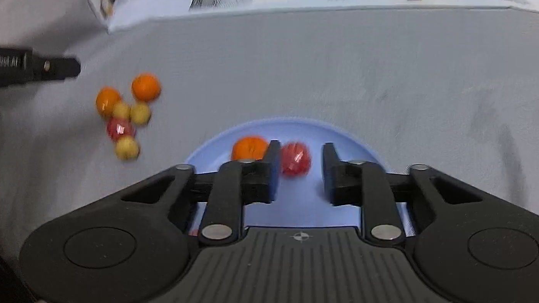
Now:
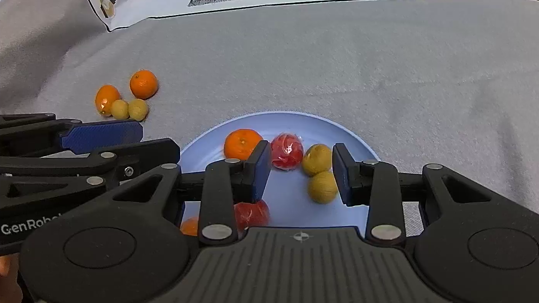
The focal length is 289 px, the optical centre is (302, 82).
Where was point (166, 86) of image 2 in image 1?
[169, 90]
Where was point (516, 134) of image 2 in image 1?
[514, 144]
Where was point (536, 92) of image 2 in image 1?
[533, 103]
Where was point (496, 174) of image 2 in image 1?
[496, 182]
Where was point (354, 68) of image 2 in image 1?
[358, 77]
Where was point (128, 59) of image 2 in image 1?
[129, 62]
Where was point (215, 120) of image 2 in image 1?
[221, 126]
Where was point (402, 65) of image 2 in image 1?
[405, 75]
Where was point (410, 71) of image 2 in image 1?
[413, 81]
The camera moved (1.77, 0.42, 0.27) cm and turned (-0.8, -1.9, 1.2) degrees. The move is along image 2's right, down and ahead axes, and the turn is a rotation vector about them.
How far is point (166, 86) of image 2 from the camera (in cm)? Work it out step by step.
Match in image 1: (169, 90)
Lens distortion: too large to triangulate
Depth ≈ 34.9 cm
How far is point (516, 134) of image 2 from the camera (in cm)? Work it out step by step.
Match in image 1: (514, 144)
Lens distortion: too large to triangulate
Depth ≈ 24.4 cm
